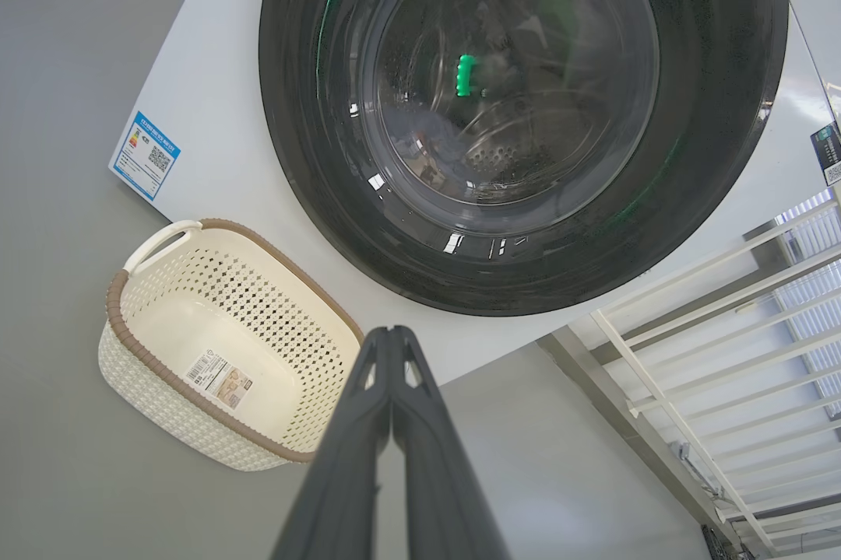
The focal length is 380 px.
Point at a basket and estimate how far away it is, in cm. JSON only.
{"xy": [160, 307], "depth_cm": 47.7}
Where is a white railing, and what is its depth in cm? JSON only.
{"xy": [775, 356], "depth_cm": 135.5}
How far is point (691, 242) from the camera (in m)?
0.407
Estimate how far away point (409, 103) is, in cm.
41.9
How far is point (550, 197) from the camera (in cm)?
42.0
